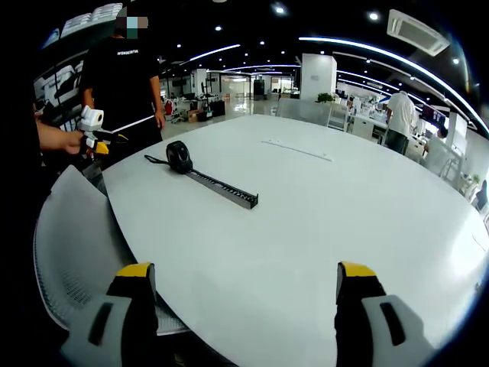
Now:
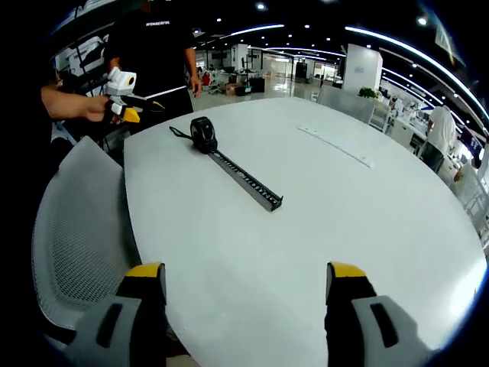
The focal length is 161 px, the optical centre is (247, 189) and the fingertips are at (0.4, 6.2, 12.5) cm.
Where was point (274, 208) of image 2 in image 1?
[252, 205]
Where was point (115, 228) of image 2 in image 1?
[110, 244]
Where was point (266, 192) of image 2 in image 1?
[243, 194]
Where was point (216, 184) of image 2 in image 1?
[197, 197]
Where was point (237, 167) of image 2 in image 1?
[213, 179]
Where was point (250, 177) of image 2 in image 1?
[227, 186]
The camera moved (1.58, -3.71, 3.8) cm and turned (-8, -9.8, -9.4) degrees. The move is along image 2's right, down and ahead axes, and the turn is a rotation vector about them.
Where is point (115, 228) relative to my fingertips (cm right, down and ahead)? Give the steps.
In image 1: (110, 244)
Lens distortion: too large to triangulate
Depth ≈ 21.7 cm
Right of the camera ≈ -24.3 cm
Down from the camera ≈ 7.2 cm
Offset = (right, down, depth) - fingertips = (-24.3, 7.2, 21.7) - (0.4, 6.2, 12.5) = (-24.7, 1.0, 9.2) cm
If I closed now, would that point be between the fingertips? no
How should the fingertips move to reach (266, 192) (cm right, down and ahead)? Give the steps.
In image 1: (243, 194)
Lens distortion: small
Corrected for the turn = (243, 194) rotated by (8, 9.8, 9.4) degrees = (272, 173)
Parallax in y = 173 - 192 = -19 px
Pixels from centre = 173 - 189 = -16 px
Depth = (focal length * move down - pixels from centre * move ahead) / parallax = (161 * (-3.71) - (-16) * 3.8) / (-19) = (-597.31 - (-60.8)) / (-19) = -536.51 / (-19) = 28.2 cm
Right of the camera = (x - centre x) * depth / focal length = (266 - 247) * 28.2 / 161 = 3.3 cm
Down from the camera = (y - centre y) * depth / focal length = (192 - 189) * 28.2 / 161 = 0.5 cm
Offset = (right, down, depth) - fingertips = (3.3, 0.5, 28.2) - (0.4, 6.2, 12.5) = (2.9, -5.7, 15.7) cm
If I closed now, would that point be between the fingertips? no
